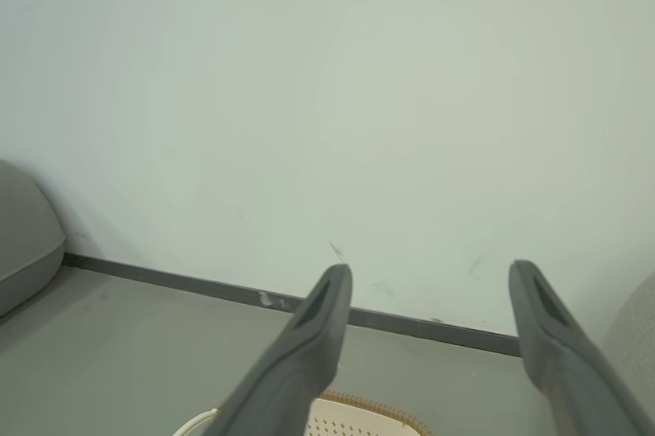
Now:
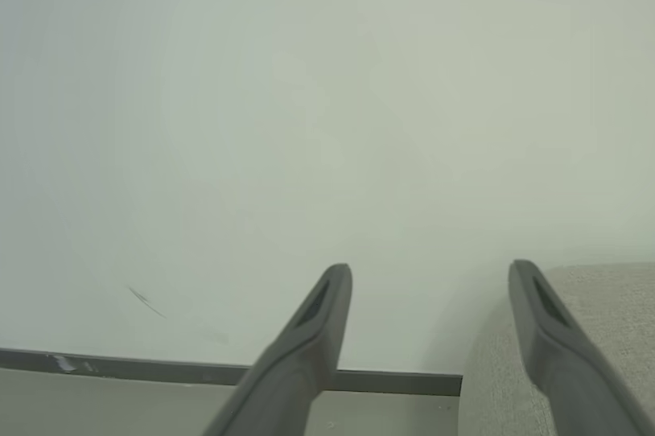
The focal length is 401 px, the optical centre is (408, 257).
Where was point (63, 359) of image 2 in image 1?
[265, 295]
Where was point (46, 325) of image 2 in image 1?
[259, 267]
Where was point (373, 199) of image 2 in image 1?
[543, 186]
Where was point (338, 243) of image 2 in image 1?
[505, 220]
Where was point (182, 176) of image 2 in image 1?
[394, 159]
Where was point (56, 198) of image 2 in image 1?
[296, 170]
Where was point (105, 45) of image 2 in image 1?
[362, 60]
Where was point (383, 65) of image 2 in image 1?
[573, 79]
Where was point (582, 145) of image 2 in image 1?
out of view
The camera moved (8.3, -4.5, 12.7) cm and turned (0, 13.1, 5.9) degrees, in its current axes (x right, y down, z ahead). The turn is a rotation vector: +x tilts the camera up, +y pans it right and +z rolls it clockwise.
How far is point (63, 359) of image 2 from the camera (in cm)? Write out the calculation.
Match in image 1: (265, 295)
Lens distortion: too large to triangulate
Estimated depth ≈ 63.9 cm
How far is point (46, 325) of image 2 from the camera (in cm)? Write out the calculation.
Match in image 1: (259, 267)
Lens distortion: too large to triangulate
Estimated depth ≈ 60.2 cm
